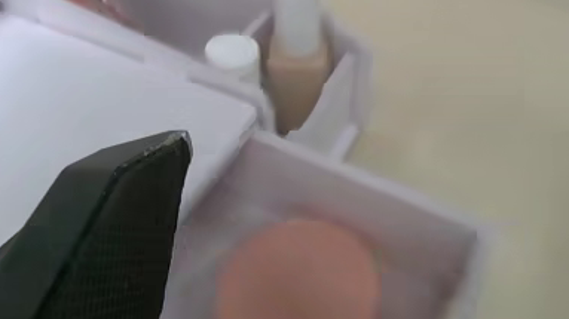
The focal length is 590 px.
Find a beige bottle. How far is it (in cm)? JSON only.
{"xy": [299, 54], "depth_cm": 30.1}
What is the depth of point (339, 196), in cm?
21.2
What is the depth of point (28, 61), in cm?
22.5
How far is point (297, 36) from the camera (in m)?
0.294
